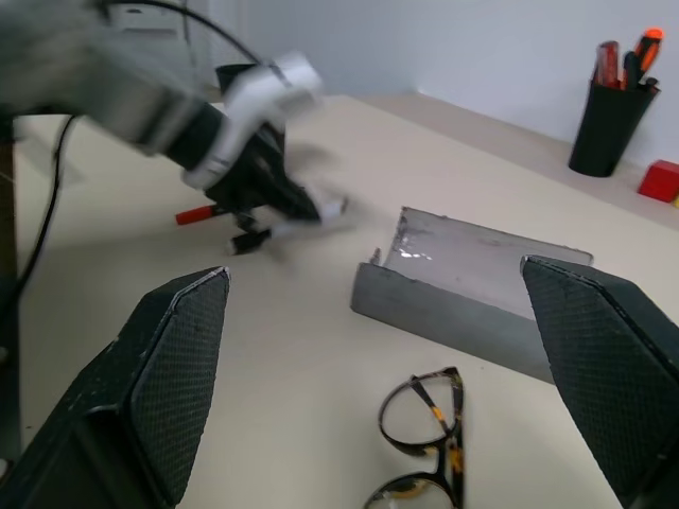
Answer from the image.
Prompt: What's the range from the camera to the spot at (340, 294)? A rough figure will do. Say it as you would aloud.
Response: Thirty-two centimetres

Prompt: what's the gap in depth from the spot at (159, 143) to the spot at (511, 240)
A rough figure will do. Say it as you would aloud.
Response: Six centimetres

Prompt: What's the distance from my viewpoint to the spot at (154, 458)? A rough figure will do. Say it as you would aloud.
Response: Six centimetres

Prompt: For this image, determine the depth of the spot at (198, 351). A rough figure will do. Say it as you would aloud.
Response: Eight centimetres

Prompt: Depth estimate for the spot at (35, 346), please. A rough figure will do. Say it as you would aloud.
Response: Twenty-six centimetres

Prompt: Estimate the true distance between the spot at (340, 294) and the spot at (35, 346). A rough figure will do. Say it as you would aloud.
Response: Twenty centimetres

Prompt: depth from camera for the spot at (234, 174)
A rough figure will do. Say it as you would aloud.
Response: Thirty-one centimetres

